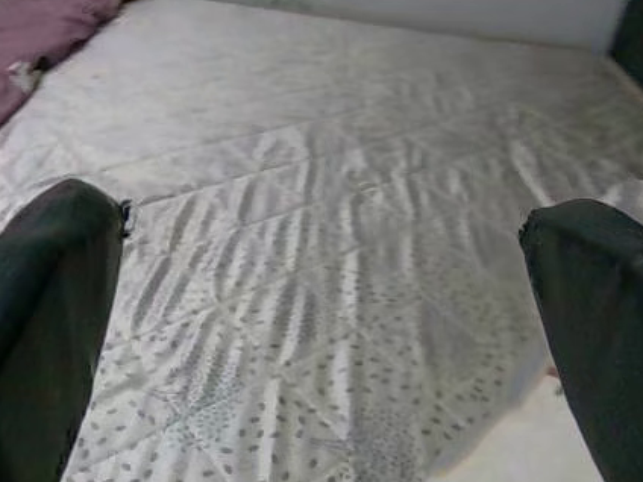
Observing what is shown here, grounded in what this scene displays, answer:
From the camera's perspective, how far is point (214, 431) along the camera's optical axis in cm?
50.2

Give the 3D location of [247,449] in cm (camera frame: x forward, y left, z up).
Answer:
(49.5, 5.9, -16.2)

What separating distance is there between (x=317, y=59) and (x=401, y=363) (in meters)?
0.73

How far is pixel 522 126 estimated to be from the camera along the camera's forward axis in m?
1.03

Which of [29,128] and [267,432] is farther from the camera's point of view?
[29,128]

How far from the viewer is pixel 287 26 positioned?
4.185 feet

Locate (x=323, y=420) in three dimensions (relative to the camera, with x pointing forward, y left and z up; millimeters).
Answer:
(527, 0, -148)

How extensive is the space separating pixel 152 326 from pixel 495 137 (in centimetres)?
64.6

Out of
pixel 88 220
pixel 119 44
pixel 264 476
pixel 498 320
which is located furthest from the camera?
pixel 119 44

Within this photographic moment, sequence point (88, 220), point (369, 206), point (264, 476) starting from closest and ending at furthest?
point (88, 220) → point (264, 476) → point (369, 206)

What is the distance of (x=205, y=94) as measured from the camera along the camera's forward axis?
0.97 m

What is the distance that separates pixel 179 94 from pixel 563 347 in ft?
3.07

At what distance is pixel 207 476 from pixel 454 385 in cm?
23.6

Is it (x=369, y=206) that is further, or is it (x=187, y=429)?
(x=369, y=206)

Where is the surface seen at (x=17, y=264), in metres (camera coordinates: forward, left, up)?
(0.068, 0.034, -0.003)

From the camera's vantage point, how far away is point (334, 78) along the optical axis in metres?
1.09

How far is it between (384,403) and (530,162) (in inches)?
20.87

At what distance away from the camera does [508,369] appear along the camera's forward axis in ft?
2.00

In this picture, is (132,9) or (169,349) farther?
(132,9)

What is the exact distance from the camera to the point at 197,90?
3.211 ft

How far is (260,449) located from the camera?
49.7 centimetres

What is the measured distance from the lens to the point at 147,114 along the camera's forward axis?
2.945 feet

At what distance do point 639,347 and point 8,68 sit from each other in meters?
1.00
